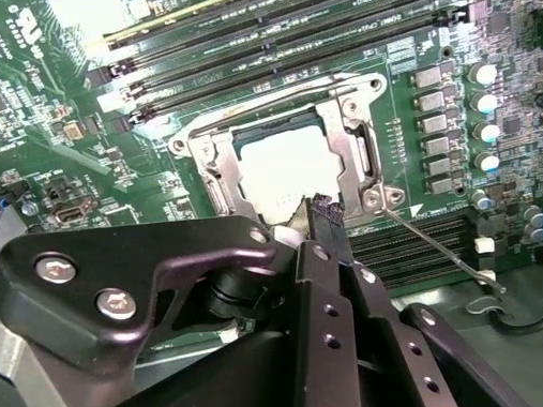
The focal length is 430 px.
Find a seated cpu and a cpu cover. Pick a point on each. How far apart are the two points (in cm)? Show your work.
Seated cpu: pixel (285, 163), depth ≈ 19.6 cm
Cpu cover: pixel (356, 147), depth ≈ 19.3 cm
Gap in the image plane ≈ 3.3 cm
Depth gap = 19.6 − 19.3 = 0.3 cm
Total distance = √(gap in the image plane² + depth gap²) = √(3.3² + 0.3²) = 3.3 cm
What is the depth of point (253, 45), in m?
0.17
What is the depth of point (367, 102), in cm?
18.8
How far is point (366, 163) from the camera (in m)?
0.20
